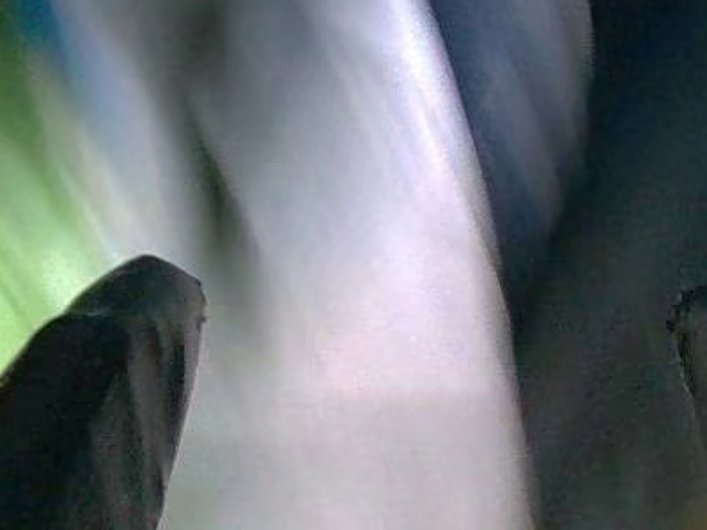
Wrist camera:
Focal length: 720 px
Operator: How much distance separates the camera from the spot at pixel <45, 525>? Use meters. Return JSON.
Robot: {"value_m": 0.061}
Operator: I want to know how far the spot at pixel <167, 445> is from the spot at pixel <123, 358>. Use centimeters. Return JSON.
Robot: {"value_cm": 1.6}
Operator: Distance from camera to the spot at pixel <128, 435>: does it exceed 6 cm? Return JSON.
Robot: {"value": true}
